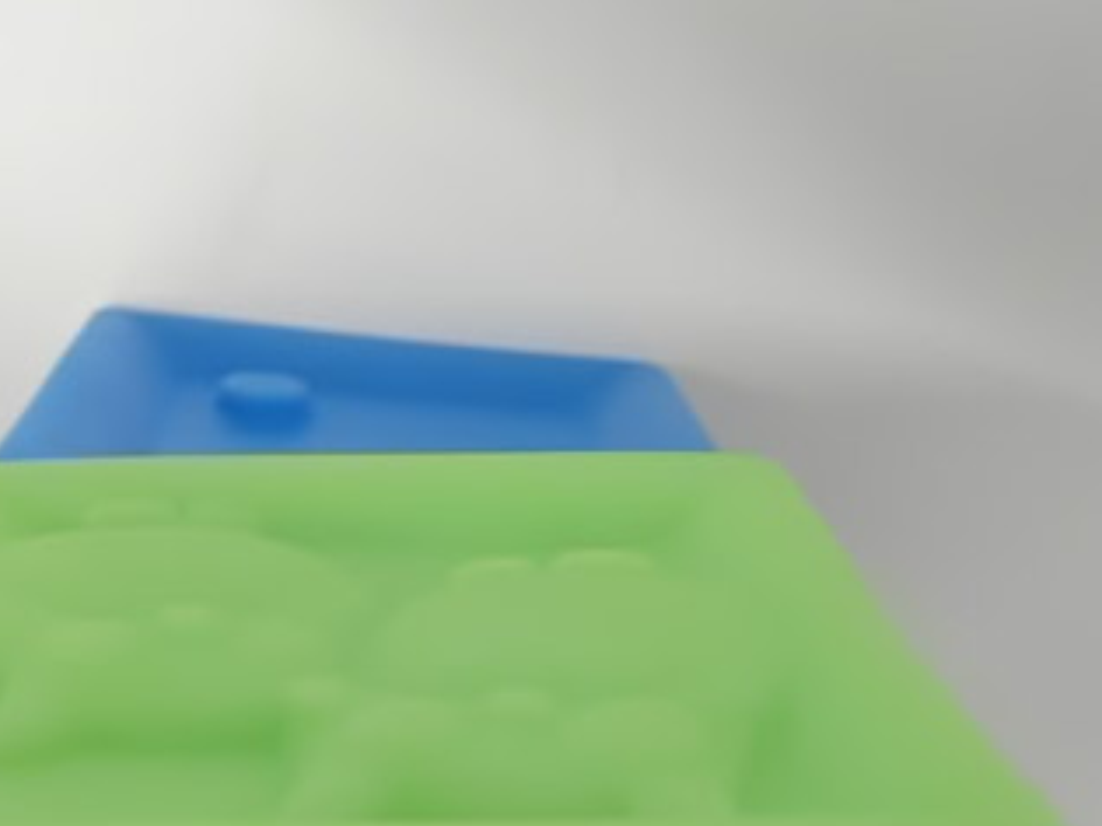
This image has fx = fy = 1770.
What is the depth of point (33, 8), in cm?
15.8
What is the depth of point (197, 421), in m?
0.149
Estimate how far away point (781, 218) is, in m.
0.163
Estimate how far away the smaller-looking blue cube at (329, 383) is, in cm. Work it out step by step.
Actual size ~ 5.7 cm
Edge pixels: (47, 383), (673, 383)
Apparent size = 673 - 47 = 626 px
Depth = focal length * actual size / apparent size = 1770 * 5.7 / 626 = 16.1 cm
